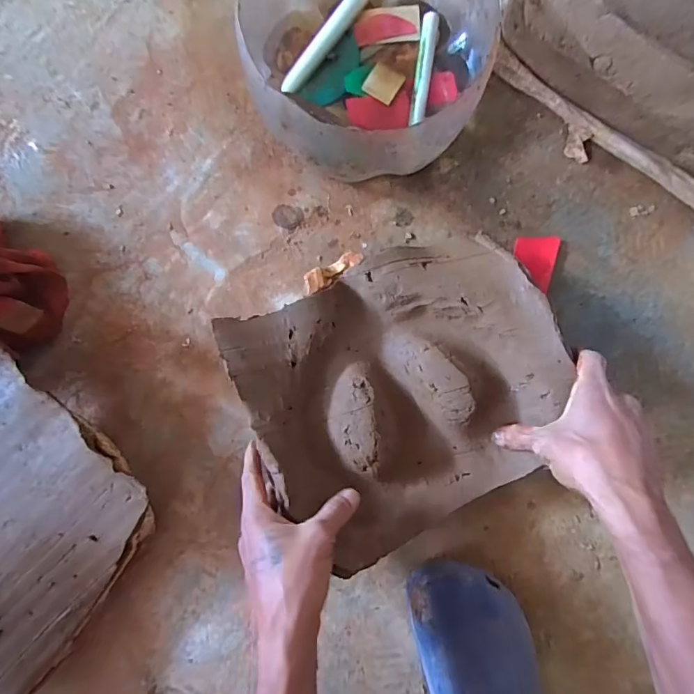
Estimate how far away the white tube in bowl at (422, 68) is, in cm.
49.9
